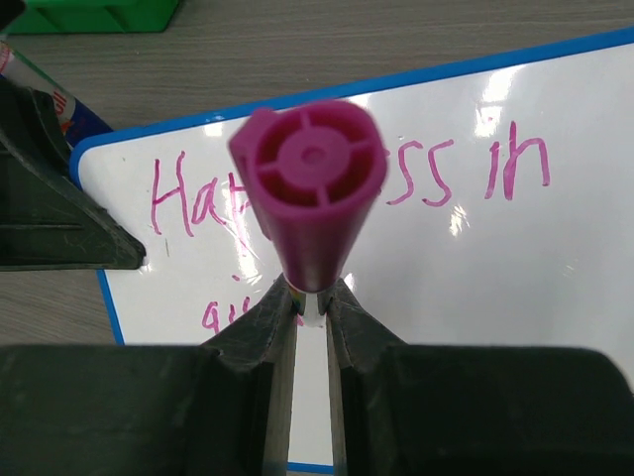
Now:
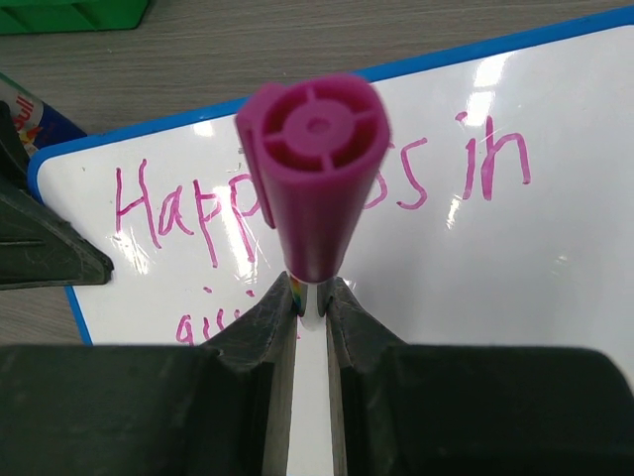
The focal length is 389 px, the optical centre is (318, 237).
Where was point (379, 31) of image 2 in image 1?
[400, 41]
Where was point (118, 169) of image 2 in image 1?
[157, 160]
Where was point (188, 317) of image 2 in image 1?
[215, 304]
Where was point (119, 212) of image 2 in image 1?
[155, 201]
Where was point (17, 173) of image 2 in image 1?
[59, 161]
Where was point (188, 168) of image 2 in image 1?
[224, 161]
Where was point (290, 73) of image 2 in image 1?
[312, 79]
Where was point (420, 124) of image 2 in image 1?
[447, 127]
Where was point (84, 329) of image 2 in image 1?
[113, 314]
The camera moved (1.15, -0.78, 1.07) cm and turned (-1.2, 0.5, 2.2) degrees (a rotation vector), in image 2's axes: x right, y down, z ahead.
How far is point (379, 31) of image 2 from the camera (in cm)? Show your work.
Match in image 1: (400, 41)
Lens distortion: small
Corrected for the turn = (400, 41) rotated by (1.2, -0.5, -2.2) degrees = (390, 28)
Disparity in x = 390 − 379 = 11 px
Pixels from centre = 390 − 318 = 72 px
Depth = (focal length × move right − pixels from centre × move ahead) / disparity = (389 × 1.15 − 72 × 1.07) / 11 = (447.35 − 77.04) / 11 = 370.31 / 11 = 33.7 cm
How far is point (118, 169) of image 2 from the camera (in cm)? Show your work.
Match in image 1: (157, 160)
Lens distortion: small
Corrected for the turn = (157, 160) rotated by (1.2, -0.5, -2.2) degrees = (149, 158)
Disparity in x = 149 − 118 = 31 px
Pixels from centre = 149 − 318 = -169 px
Depth = (focal length × move right − pixels from centre × move ahead) / disparity = (389 × 1.15 − (-169) × 1.07) / 31 = (447.35 − (-180.83)) / 31 = 628.18 / 31 = 20.3 cm
